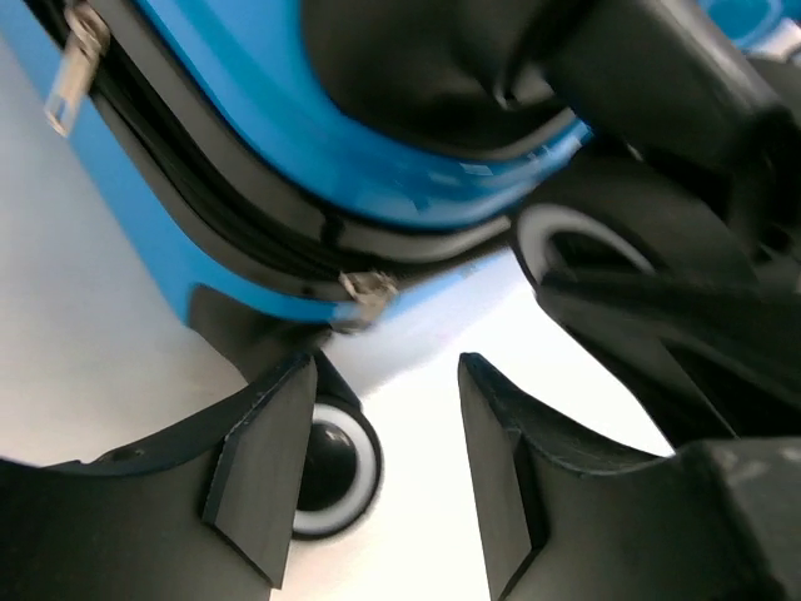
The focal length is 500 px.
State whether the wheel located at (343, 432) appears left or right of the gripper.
left

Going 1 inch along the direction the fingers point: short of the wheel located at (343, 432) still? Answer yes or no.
no

